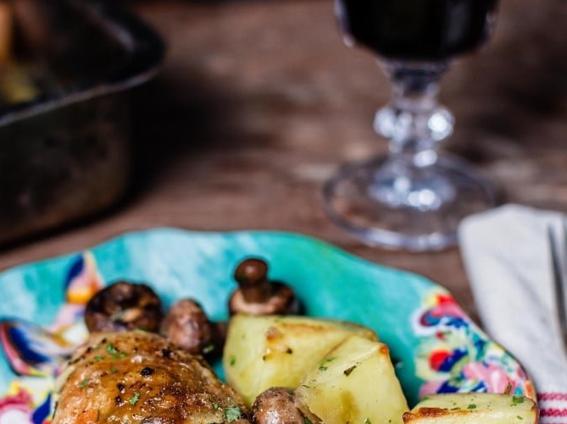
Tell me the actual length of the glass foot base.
Around 7.1 centimetres.
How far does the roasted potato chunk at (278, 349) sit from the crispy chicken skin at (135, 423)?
Around 6.1 centimetres.
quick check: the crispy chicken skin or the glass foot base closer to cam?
The crispy chicken skin.
